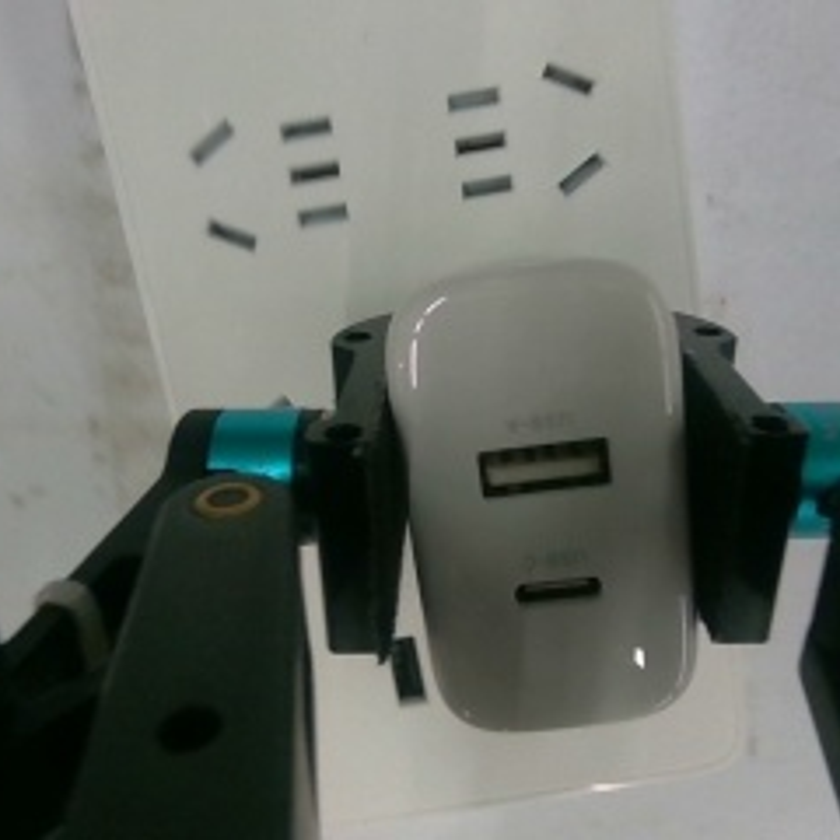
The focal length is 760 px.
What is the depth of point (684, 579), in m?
0.083
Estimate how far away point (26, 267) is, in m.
0.145
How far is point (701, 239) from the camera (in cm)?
14.6
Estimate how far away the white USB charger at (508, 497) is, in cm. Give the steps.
Real span ≈ 2.9 cm
Edge pixels: (411, 504), (683, 485)
Apparent span = √((683 − 411)² + (504 − 485)²) = 273 px
Depth = focal length × real span / apparent span = 760 × 2.9 / 273 = 8.1 cm
